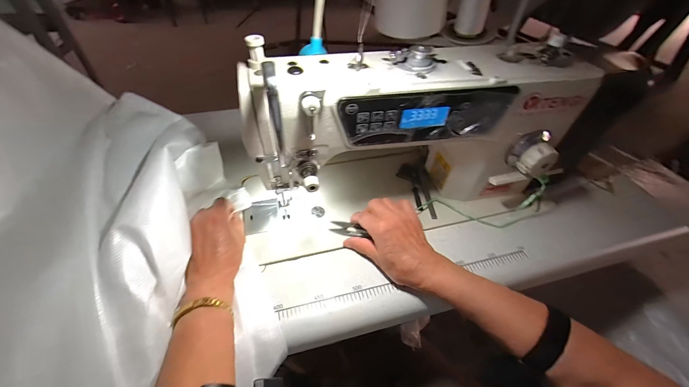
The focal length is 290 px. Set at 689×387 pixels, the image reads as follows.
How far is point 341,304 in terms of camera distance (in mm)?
355

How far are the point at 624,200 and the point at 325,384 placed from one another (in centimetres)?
59.6

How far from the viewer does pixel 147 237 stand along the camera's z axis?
0.990 ft

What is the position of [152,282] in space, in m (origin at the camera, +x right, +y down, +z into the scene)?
(-0.197, 0.091, 0.296)

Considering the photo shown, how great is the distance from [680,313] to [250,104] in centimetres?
79.3

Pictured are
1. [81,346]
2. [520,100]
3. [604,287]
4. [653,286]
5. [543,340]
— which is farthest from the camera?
[604,287]

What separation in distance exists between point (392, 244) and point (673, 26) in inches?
66.12

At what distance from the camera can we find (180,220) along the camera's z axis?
337 mm

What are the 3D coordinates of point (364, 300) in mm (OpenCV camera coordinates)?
(25, 134, 361)

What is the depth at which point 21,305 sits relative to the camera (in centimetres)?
26.0

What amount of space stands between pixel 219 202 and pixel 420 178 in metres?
0.319

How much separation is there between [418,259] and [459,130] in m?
0.164

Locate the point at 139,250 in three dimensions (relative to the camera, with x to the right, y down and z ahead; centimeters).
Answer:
(-21.2, 6.0, 30.0)

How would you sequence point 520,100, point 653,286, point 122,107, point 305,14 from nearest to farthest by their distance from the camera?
point 520,100, point 122,107, point 653,286, point 305,14

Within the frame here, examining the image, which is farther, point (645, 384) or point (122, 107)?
point (122, 107)

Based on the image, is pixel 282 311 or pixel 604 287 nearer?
pixel 282 311

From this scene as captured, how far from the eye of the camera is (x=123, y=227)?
0.296 m

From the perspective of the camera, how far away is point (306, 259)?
397 millimetres

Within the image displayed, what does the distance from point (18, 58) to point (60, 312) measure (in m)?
0.346

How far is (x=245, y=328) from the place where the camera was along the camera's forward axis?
32.4cm

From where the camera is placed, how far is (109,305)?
273 millimetres

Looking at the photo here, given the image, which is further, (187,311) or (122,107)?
(122,107)

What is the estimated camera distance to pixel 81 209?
327 mm
